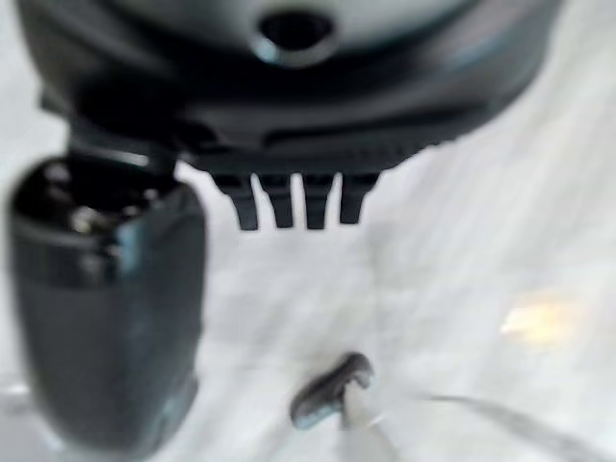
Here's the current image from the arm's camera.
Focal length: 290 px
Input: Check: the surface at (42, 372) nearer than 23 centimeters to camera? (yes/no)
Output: Yes.
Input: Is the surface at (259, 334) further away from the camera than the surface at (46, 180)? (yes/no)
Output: Yes.
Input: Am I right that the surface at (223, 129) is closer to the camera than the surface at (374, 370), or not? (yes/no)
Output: Yes.
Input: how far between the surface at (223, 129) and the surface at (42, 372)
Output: Around 13.3 centimeters.
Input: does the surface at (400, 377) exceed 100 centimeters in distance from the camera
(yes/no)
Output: No.
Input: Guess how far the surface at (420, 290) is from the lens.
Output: Around 63.8 centimeters.
